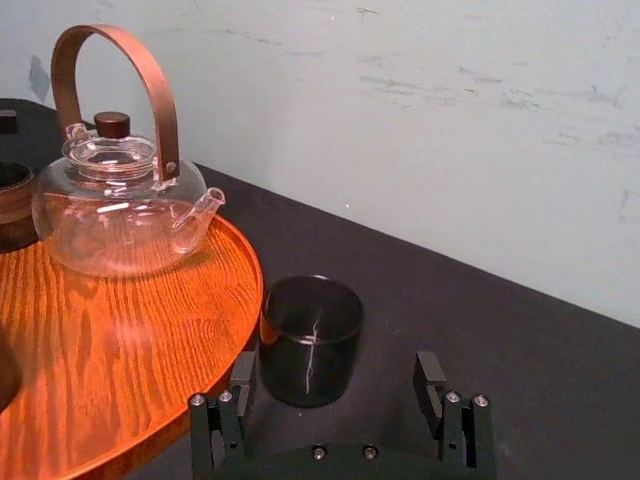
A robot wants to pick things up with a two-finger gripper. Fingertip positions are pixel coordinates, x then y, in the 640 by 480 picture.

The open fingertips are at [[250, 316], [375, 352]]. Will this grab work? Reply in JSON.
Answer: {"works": true}

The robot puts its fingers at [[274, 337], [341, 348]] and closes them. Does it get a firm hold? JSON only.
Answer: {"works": false, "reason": "too_narrow"}

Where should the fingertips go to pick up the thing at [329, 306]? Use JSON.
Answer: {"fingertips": [[244, 331], [372, 350]]}

